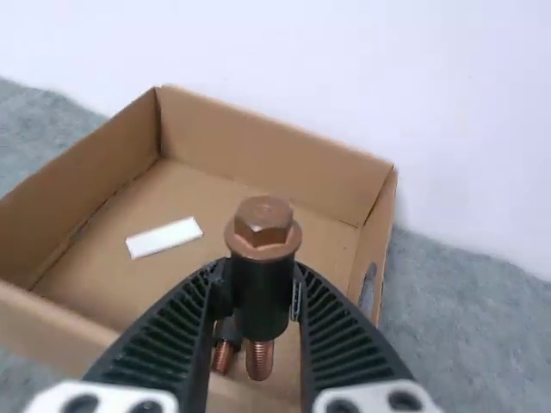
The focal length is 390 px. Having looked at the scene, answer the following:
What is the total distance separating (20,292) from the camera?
161mm

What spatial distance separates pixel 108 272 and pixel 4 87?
0.807ft

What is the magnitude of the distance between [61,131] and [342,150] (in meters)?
0.242

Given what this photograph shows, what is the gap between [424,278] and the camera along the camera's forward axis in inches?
11.92

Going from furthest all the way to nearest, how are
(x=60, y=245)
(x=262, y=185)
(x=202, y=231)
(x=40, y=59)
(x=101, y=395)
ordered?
(x=40, y=59), (x=262, y=185), (x=202, y=231), (x=60, y=245), (x=101, y=395)

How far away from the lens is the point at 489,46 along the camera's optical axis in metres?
0.238

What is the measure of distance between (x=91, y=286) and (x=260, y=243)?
0.584 ft

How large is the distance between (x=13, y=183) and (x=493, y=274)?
1.245 feet

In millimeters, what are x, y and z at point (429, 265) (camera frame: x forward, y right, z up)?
(314, 117, -47)

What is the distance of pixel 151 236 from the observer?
272 mm

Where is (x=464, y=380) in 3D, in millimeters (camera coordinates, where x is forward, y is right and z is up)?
(248, 115, -111)

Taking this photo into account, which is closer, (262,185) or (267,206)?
(267,206)

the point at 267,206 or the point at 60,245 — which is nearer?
the point at 267,206

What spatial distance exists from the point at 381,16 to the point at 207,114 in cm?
13.9

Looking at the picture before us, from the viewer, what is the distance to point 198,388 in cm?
8.5

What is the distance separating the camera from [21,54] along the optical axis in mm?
351

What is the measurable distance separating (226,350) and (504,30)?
0.809ft

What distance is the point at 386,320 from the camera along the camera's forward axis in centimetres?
26.9

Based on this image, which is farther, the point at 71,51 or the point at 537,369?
the point at 71,51

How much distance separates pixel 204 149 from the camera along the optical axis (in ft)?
1.038

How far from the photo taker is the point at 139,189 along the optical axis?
0.301 m

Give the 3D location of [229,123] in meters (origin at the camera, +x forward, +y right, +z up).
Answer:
(0.295, -0.041, 0.063)

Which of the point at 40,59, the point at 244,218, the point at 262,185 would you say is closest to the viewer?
the point at 244,218
